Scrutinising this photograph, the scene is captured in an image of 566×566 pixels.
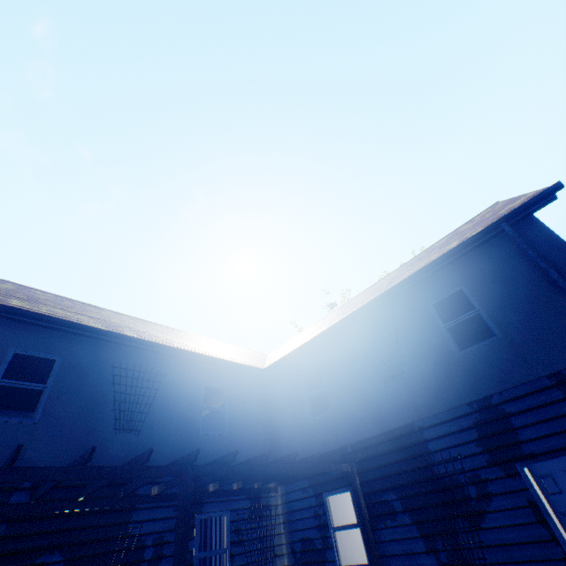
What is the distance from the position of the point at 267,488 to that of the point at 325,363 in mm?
4319

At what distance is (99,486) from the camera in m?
5.30

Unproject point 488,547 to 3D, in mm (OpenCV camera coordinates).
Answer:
(3857, 4969, 5309)

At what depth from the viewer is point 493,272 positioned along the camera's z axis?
22.8 ft

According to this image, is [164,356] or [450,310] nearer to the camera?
[164,356]

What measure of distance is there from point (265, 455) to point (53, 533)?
14.3ft

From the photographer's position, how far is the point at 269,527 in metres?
8.38

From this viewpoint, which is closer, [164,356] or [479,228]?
[479,228]

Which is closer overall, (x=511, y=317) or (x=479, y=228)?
(x=511, y=317)

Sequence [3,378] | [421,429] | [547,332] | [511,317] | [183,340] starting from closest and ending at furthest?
[547,332] < [511,317] < [421,429] < [3,378] < [183,340]

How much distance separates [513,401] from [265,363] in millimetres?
9945

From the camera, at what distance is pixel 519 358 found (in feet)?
19.6

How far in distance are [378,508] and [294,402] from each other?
3.89 metres

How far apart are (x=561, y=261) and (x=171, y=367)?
1054 cm

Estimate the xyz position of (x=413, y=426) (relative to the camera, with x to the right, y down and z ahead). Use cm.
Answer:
(322, 355, 699)

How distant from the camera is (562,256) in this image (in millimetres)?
6086

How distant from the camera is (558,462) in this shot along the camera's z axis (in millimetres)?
4816

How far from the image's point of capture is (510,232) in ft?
22.1

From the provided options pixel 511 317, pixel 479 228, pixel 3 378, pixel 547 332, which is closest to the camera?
pixel 547 332

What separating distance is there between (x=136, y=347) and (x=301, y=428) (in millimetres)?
5897

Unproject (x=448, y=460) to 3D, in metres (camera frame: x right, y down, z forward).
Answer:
(3.65, 3.91, 6.23)

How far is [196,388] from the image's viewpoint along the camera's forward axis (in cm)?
931

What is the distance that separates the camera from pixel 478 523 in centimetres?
553
